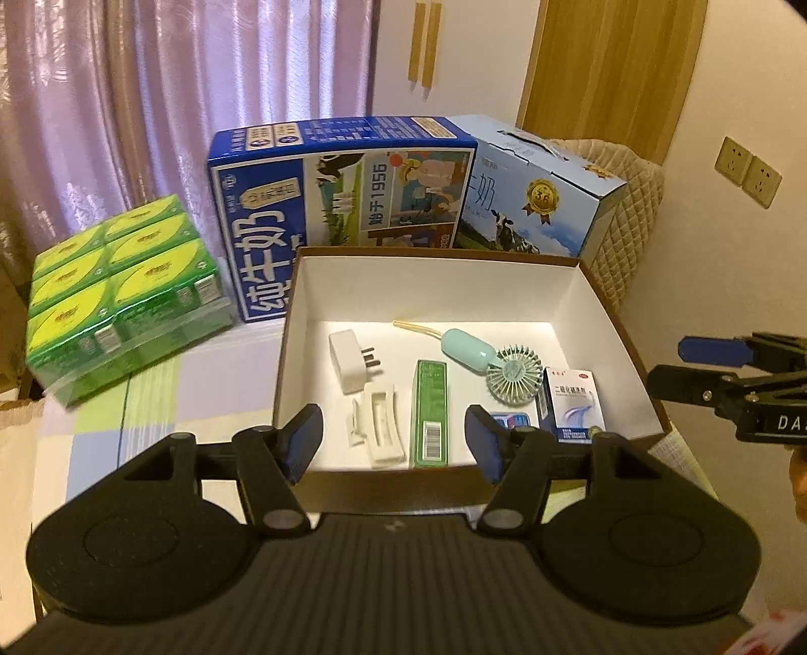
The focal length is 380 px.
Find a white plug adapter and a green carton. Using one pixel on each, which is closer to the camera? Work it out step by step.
White plug adapter: at (348, 361), depth ≈ 37.8 cm
Green carton: at (429, 411), depth ≈ 33.6 cm
Depths: 33.6 < 37.8
Answer: green carton
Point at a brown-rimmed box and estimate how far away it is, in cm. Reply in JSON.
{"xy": [428, 287], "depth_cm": 44.3}
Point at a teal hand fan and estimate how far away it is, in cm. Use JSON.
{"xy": [512, 376], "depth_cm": 39.8}
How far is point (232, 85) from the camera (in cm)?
96.7
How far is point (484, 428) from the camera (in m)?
0.12
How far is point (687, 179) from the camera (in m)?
0.66
